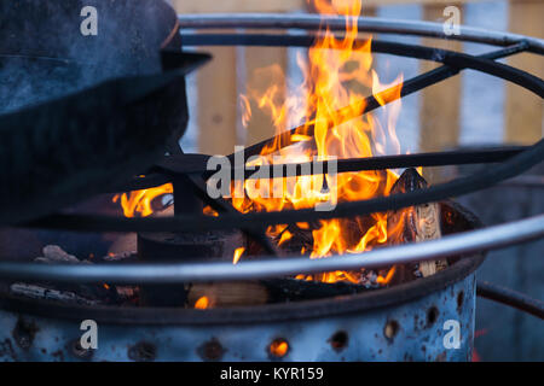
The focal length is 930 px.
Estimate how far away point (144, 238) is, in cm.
101.0
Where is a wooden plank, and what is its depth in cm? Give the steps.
Location: (218, 103)
Edges: (215, 153), (220, 47)
Span in the image = sqrt((220 - 215)^2 + (153 - 47)^2) = 106 px
Real span: about 22.2 cm
Depth = focal length * real span / span in the image = 930 * 22.2 / 106 = 194.8 cm
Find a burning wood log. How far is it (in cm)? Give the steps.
Location: (415, 227)
Edges: (410, 168), (418, 276)
Span in the image = sqrt((418 - 410)^2 + (276 - 168)^2) = 108 px
Real span: about 12.9 cm
Depth = focal length * real span / span in the image = 930 * 12.9 / 108 = 111.1 cm
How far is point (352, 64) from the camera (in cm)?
189.1
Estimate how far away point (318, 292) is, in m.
0.980
